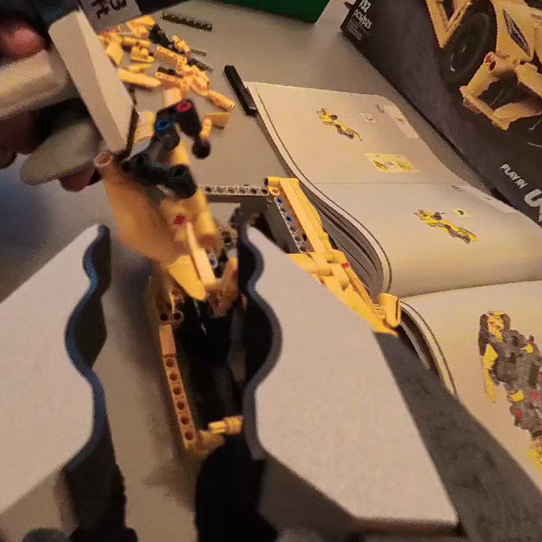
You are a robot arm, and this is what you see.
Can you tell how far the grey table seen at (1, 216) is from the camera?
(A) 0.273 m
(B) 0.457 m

(A) 0.273 m

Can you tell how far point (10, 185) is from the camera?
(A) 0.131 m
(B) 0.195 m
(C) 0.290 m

(C) 0.290 m

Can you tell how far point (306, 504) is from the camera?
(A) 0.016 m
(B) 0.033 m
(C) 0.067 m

(C) 0.067 m

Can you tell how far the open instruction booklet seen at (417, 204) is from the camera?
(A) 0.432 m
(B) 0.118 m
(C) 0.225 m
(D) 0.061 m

(A) 0.432 m

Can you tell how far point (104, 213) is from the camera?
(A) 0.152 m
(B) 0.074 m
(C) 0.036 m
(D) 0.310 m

(D) 0.310 m

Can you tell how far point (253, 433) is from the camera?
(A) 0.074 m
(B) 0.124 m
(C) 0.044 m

(A) 0.074 m

